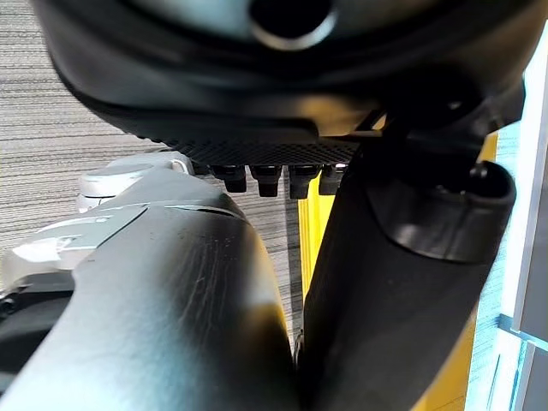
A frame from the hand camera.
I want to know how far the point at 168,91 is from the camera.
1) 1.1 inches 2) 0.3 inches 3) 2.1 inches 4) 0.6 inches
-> 3) 2.1 inches
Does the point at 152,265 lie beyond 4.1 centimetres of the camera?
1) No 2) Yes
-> 2) Yes
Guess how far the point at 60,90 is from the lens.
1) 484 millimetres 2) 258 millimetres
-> 1) 484 millimetres
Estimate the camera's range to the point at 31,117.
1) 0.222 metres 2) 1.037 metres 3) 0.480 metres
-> 3) 0.480 metres
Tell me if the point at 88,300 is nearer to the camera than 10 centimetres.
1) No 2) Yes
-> 2) Yes
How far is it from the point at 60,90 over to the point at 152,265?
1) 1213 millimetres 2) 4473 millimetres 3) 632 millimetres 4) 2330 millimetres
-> 3) 632 millimetres
